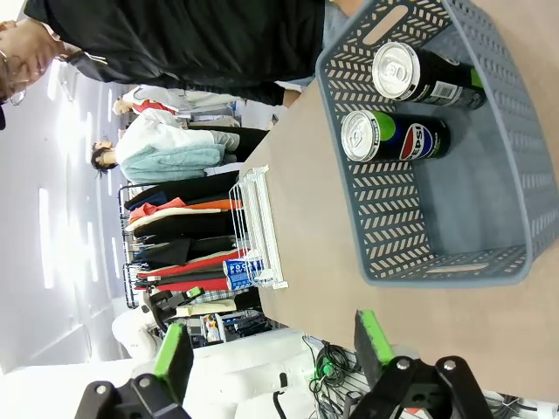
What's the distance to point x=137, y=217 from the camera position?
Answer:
About 151.7 centimeters.
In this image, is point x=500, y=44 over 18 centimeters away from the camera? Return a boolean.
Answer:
True
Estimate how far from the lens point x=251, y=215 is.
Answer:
Maybe 118.9 centimeters.
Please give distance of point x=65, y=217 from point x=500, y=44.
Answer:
Estimated: 402.9 centimeters.
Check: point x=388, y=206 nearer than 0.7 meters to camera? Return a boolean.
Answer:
True
